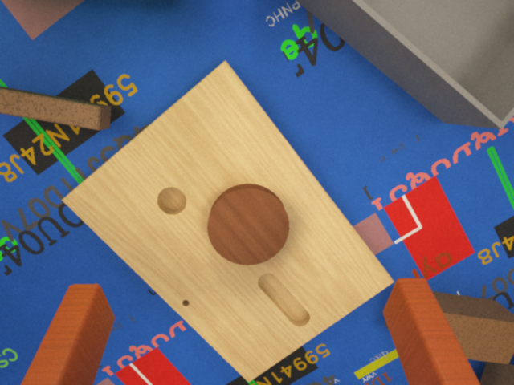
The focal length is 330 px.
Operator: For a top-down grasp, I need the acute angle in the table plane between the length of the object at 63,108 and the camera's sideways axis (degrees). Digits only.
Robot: 10
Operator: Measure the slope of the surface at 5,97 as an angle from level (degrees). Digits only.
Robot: 0
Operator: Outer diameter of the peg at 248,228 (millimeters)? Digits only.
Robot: 44
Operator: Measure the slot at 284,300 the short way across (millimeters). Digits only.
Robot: 12
